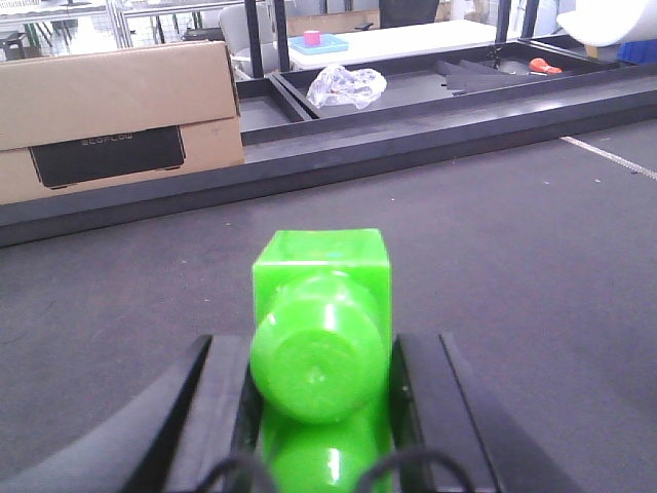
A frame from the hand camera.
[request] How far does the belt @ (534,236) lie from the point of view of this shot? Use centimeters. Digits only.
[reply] 82.9
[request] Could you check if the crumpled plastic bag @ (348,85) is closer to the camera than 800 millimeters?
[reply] No.
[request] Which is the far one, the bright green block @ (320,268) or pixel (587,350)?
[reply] pixel (587,350)
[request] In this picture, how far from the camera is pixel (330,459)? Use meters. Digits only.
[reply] 0.095
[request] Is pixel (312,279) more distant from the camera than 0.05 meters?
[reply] Yes.
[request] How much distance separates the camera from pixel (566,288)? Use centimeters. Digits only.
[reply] 71.0
